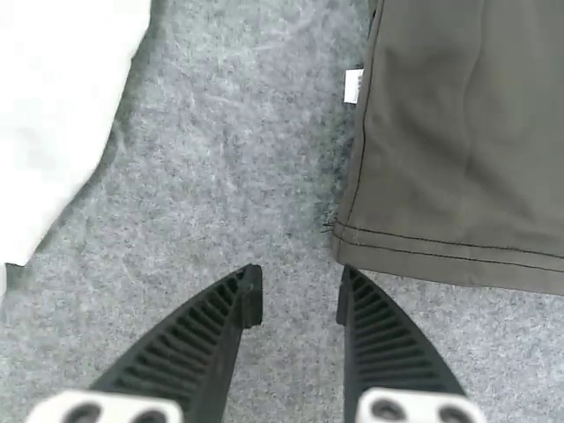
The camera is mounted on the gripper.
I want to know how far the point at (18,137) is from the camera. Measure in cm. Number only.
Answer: 17.7
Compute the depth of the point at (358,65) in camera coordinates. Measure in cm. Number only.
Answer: 18.6
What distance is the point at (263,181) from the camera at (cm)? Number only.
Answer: 19.1
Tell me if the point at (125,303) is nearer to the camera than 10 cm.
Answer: No.
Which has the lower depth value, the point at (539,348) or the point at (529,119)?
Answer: point at (529,119)
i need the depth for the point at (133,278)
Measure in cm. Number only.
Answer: 19.3
